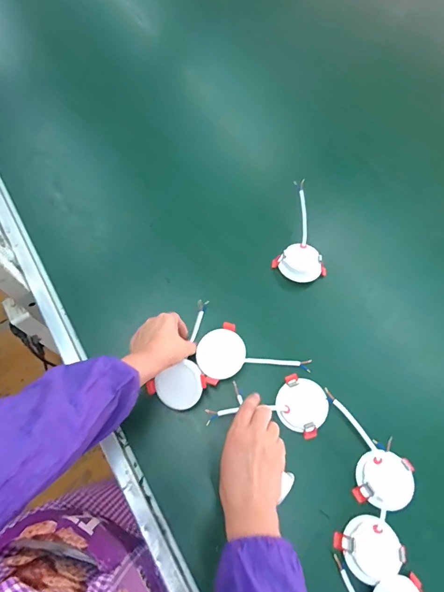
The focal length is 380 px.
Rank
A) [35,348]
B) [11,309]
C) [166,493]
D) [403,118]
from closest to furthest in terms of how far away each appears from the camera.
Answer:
[166,493] < [11,309] < [35,348] < [403,118]

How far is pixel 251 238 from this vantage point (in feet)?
3.002

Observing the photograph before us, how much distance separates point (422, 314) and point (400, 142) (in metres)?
0.393

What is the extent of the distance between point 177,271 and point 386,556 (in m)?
0.620

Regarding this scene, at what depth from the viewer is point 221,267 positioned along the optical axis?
0.904 meters

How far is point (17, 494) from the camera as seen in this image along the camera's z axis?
29.7 centimetres

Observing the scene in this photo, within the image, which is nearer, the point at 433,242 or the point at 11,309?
the point at 11,309

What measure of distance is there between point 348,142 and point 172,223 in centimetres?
45.2

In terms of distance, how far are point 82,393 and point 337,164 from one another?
2.539 ft

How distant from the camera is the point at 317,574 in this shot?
491 mm

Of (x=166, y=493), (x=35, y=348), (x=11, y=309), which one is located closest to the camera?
(x=166, y=493)

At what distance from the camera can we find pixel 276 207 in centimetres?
91.7

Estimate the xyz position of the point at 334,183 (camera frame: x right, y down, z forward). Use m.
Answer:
(0.271, -0.270, 0.905)

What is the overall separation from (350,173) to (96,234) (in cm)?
59.6

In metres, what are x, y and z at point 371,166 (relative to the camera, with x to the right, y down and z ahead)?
(0.348, -0.302, 0.878)

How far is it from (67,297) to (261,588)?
1.833ft

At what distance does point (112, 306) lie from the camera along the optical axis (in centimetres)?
78.6

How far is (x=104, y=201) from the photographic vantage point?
690mm

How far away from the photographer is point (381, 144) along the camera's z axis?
2.828 ft

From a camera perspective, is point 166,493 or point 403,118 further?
point 403,118

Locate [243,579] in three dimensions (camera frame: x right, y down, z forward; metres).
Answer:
(0.019, 0.249, 0.331)

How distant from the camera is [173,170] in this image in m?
0.766

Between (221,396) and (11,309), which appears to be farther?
(11,309)
